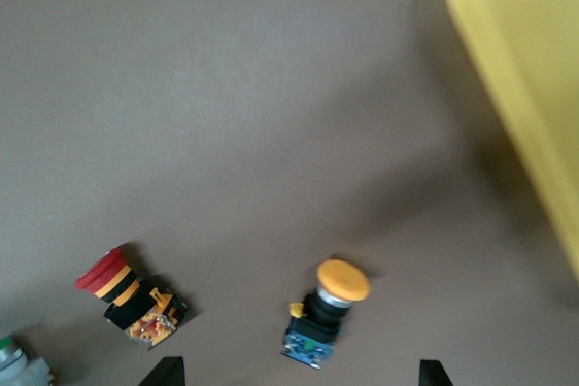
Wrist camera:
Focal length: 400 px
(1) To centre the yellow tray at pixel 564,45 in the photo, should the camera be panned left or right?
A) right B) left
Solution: A) right
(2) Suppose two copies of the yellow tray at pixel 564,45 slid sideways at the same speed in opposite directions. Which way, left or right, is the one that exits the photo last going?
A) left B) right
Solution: A) left
